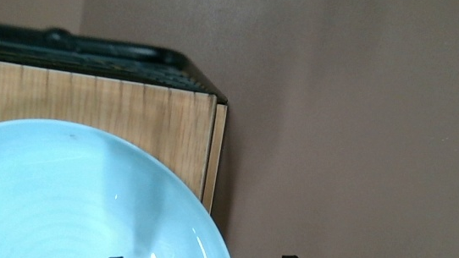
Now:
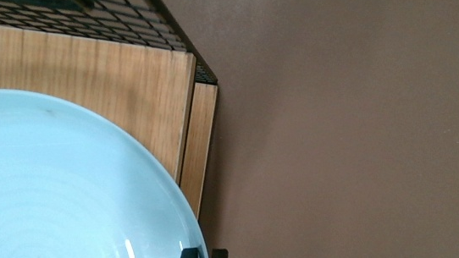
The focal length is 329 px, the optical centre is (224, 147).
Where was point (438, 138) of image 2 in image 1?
[436, 144]
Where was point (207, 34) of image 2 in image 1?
[208, 48]
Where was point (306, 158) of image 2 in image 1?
[308, 168]
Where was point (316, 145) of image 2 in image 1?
[317, 154]
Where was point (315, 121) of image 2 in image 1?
[316, 131]
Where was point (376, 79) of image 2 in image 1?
[375, 88]
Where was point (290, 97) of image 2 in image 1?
[290, 108]
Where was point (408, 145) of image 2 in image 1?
[407, 152]
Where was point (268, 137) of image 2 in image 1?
[271, 148]
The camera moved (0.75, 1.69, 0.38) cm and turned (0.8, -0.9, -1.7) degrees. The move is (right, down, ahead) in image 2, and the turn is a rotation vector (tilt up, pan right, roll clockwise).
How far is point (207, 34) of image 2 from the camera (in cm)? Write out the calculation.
Match in image 1: (208, 48)
Lens distortion: small
With the camera's turn undone = (208, 48) rotated by (-0.8, 0.9, 1.7) degrees = (216, 53)
Shift in y = 53 - 34 = 19 px
Pixels from centre = 53 - 147 = -94 px
Depth = (focal length * move down - pixels from centre * move ahead) / shift = (329 * 1.69 - (-94) * 0.38) / 19 = (556.01 - (-35.72)) / 19 = 591.73 / 19 = 31.1 cm
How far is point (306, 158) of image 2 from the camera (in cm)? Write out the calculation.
Match in image 1: (308, 168)
Lens distortion: small
With the camera's turn undone = (308, 168) rotated by (-0.8, 0.9, 1.7) degrees = (313, 175)
Shift in y = 175 - 158 = 17 px
Pixels from centre = 175 - 147 = 28 px
Depth = (focal length * move down - pixels from centre * move ahead) / shift = (329 * 1.69 - 28 * 0.38) / 17 = (556.01 - 10.64) / 17 = 545.37 / 17 = 32.1 cm
